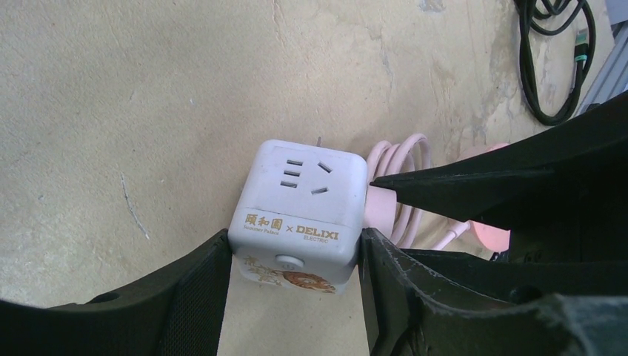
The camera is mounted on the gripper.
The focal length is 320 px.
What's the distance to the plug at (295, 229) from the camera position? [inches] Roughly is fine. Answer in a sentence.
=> It's about 5 inches away.
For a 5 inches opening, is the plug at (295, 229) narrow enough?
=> Yes
